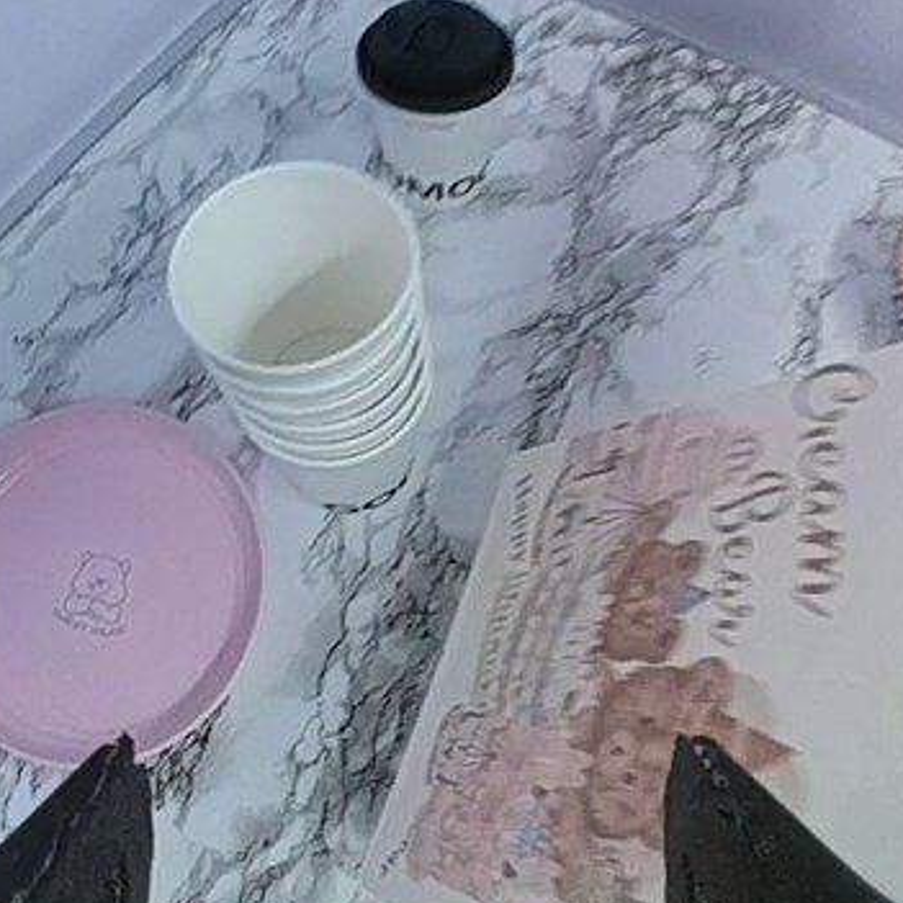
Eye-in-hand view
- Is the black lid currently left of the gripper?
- nope
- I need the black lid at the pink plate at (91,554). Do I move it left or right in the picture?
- left
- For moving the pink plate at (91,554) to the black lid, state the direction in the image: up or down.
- up
